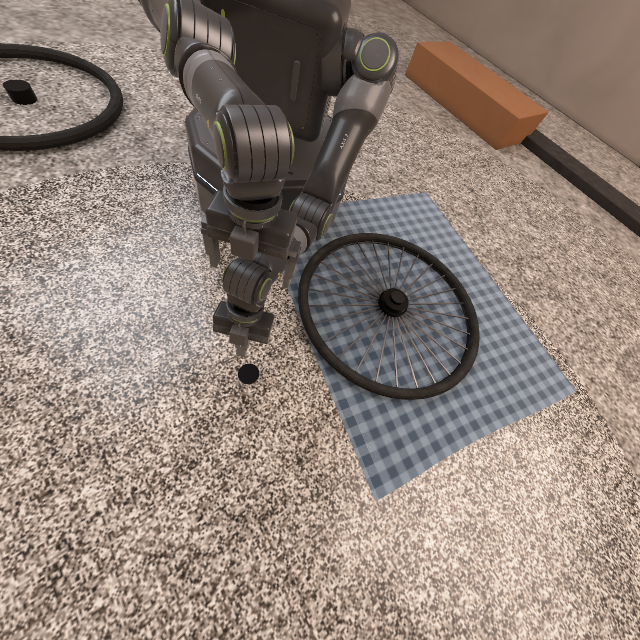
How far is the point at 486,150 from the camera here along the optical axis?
171.4 centimetres

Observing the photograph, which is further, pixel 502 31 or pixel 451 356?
pixel 502 31

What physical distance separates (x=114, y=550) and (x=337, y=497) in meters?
0.456

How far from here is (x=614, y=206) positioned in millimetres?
1629

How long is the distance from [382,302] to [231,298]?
55.8 cm

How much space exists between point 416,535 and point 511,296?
0.923 metres

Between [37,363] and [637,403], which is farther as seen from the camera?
[637,403]

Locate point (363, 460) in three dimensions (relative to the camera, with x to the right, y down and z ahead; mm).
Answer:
(110, 355, 741)

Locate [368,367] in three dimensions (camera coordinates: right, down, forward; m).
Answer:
(0.144, 0.141, 0.871)

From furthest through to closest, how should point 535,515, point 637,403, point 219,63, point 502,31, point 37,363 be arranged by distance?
point 502,31
point 637,403
point 535,515
point 37,363
point 219,63

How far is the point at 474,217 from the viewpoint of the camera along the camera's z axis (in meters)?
1.361

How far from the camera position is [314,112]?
715 millimetres

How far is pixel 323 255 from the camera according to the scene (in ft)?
3.312

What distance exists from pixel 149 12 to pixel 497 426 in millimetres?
1262

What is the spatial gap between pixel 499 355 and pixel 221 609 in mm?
1007

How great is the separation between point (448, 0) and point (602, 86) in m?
1.538

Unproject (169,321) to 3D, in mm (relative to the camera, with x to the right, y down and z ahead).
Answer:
(-416, 4, 811)

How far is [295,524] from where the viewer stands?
0.648 metres

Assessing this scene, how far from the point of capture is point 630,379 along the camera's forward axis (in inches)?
42.29

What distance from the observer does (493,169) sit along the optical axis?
1622 mm

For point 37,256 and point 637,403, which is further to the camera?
point 637,403

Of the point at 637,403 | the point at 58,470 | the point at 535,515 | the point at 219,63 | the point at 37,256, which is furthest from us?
the point at 637,403

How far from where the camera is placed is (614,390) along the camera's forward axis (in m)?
1.032
